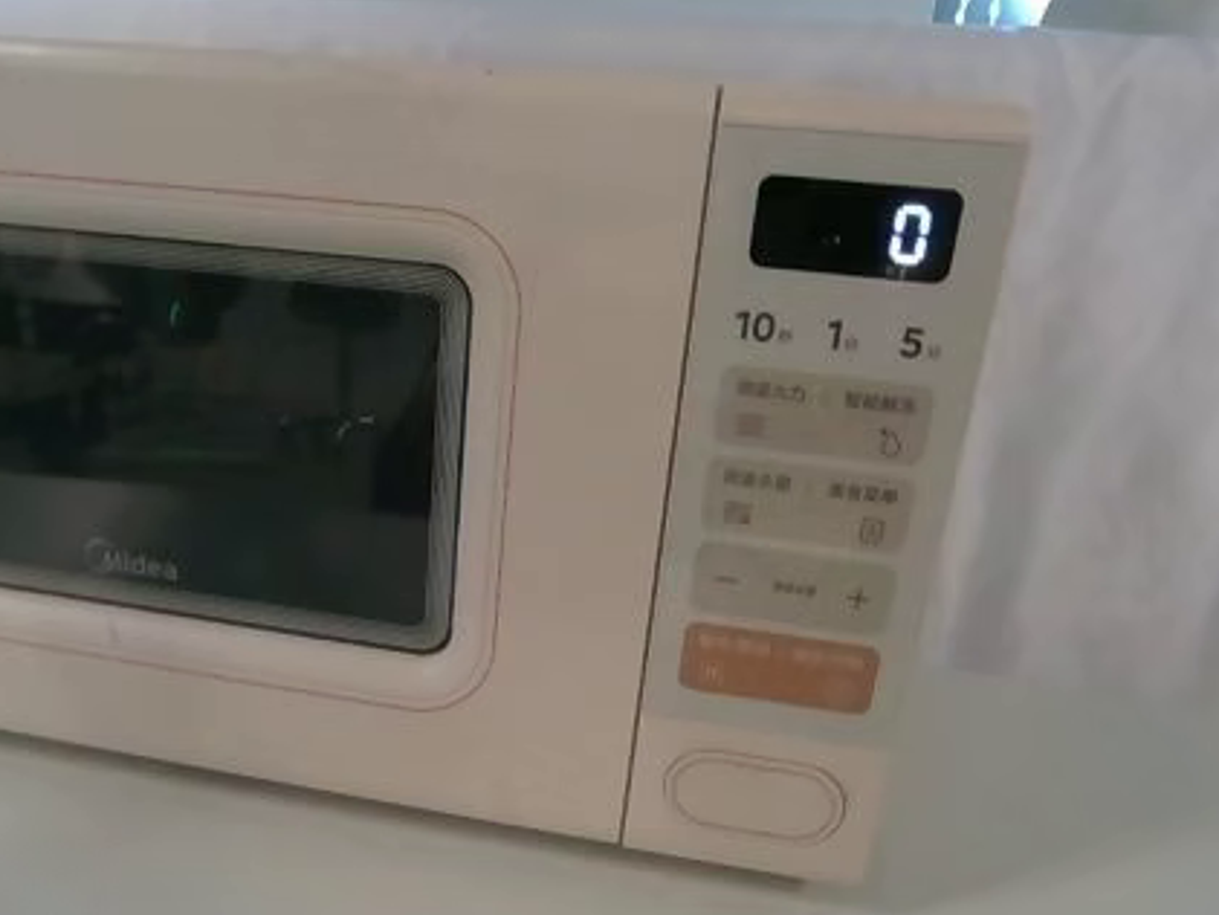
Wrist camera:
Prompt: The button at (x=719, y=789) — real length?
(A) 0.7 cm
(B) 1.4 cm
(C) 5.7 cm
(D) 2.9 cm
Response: (C)

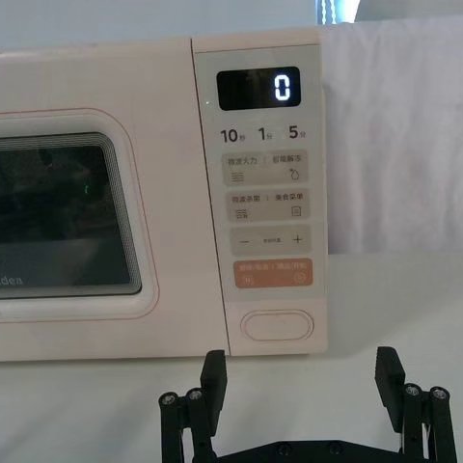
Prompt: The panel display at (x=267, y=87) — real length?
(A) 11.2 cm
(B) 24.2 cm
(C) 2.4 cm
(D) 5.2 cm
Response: (D)

